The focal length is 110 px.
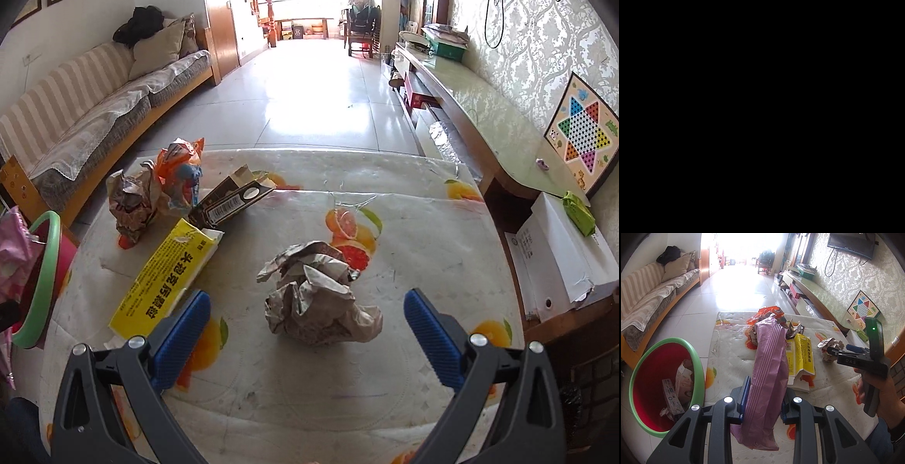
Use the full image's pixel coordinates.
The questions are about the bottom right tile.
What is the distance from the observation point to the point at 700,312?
1034 millimetres

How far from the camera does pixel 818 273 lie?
1.142 metres

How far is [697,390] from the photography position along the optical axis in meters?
0.159

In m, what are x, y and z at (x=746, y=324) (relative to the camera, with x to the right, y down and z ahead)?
(-0.052, -0.087, 0.325)

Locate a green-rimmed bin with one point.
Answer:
(650, 381)

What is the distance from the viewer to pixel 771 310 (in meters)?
0.282

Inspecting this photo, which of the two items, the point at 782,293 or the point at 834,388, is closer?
the point at 834,388

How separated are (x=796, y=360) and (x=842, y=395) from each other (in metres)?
0.176

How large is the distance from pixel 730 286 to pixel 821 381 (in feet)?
6.399

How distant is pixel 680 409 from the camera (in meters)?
0.198

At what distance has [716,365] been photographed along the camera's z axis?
0.743ft

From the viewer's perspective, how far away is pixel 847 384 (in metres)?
0.247

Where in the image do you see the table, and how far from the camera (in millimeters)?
[727, 346], 263 millimeters

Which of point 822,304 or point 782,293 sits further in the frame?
point 782,293

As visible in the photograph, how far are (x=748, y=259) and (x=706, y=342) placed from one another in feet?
14.209

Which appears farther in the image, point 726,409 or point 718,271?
point 718,271

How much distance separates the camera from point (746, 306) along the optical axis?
120.8cm

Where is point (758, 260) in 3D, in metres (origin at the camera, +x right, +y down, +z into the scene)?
(-0.146, -2.714, 2.353)

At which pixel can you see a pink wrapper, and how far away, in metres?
(770, 357), 0.090 metres

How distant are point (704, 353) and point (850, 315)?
1.302m
